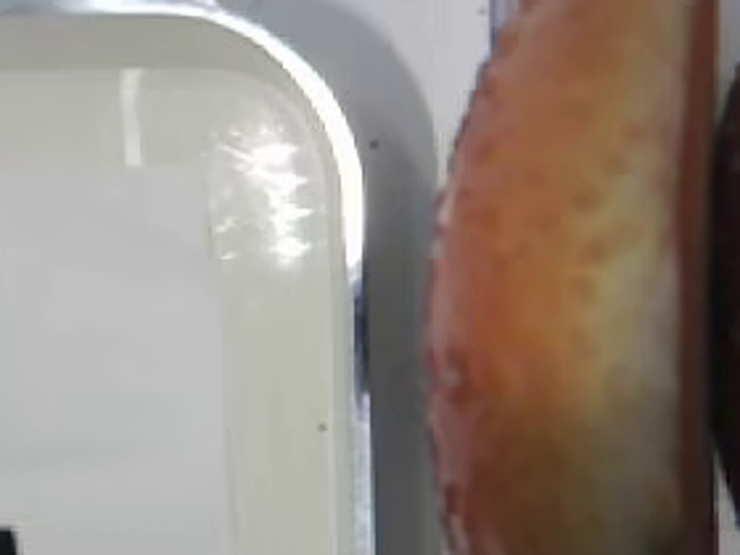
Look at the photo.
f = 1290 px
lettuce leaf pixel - Not in this picture.
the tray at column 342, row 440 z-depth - 22.0 centimetres.
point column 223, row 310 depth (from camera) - 22.0 centimetres.
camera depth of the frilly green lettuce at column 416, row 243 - Not in frame.
